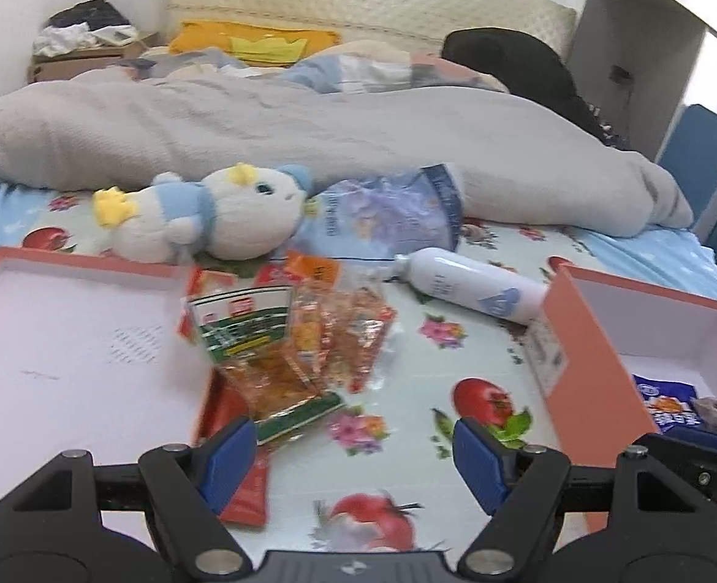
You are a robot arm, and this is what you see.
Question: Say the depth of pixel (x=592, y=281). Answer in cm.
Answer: Approximately 47.9 centimetres

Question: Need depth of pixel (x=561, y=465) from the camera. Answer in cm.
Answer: Approximately 8.8 centimetres

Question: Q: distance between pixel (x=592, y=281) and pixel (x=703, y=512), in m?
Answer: Approximately 0.471 metres

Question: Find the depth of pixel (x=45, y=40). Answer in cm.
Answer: Approximately 125.1 centimetres

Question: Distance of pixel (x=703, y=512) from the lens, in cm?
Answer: Approximately 5.8 centimetres

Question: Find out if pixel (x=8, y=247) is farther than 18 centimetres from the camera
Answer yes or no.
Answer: Yes

